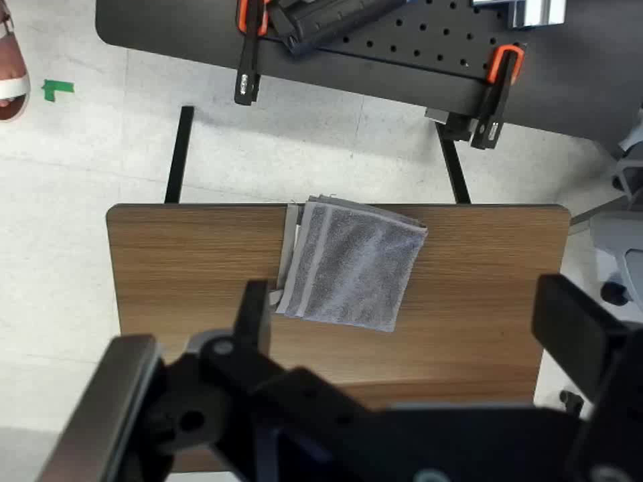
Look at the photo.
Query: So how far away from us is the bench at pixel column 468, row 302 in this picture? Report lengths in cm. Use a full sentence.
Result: The range from the camera to the bench at pixel column 468, row 302 is 69.7 cm.
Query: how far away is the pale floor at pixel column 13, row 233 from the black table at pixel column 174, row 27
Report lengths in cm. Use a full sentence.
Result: The black table at pixel column 174, row 27 and the pale floor at pixel column 13, row 233 sit about 114.8 cm from each other.
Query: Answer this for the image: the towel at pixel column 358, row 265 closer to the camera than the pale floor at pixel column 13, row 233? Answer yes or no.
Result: Yes
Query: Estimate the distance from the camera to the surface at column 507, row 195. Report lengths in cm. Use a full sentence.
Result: From the look of it, the surface at column 507, row 195 is 138.6 cm from the camera.
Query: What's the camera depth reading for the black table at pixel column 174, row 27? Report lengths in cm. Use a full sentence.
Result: The camera depth at the black table at pixel column 174, row 27 is 56.3 cm.
